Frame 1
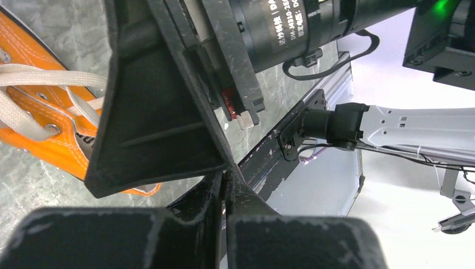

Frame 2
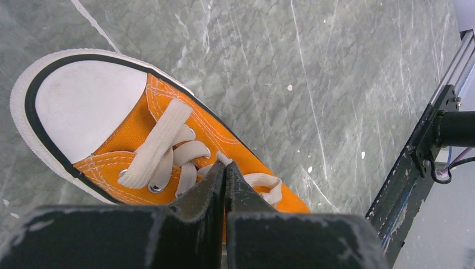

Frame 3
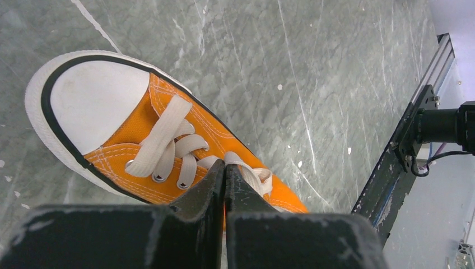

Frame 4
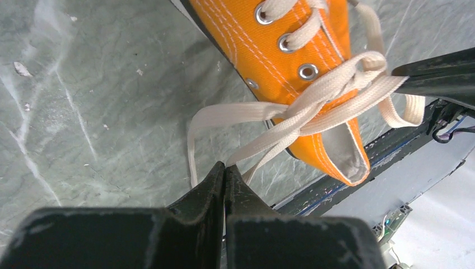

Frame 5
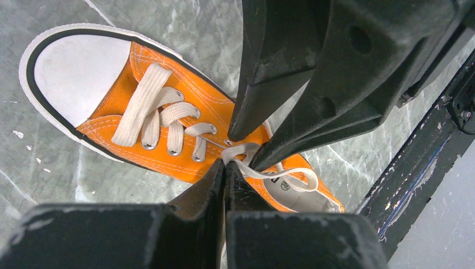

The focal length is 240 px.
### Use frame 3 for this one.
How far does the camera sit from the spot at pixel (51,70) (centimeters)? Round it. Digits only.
12

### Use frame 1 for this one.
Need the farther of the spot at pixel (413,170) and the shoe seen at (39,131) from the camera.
spot at pixel (413,170)

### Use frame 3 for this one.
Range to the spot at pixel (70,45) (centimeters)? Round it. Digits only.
16

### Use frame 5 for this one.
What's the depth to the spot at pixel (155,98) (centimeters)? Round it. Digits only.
15

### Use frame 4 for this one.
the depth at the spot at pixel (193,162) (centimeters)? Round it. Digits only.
19

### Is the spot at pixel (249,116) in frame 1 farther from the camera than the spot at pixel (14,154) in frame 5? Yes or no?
No.

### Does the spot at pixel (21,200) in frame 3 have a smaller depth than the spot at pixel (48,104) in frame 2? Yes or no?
No.

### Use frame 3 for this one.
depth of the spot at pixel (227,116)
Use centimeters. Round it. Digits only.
23

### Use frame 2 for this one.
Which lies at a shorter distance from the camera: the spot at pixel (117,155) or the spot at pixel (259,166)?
spot at pixel (117,155)

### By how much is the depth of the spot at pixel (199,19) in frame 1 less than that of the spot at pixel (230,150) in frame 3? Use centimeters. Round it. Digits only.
10

